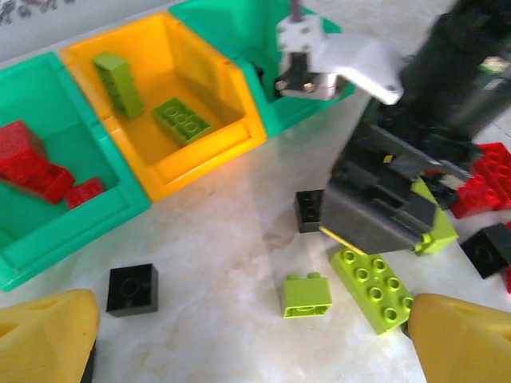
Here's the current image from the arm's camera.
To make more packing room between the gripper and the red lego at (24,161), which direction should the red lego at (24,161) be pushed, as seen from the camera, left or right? left
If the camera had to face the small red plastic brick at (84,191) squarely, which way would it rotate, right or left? left
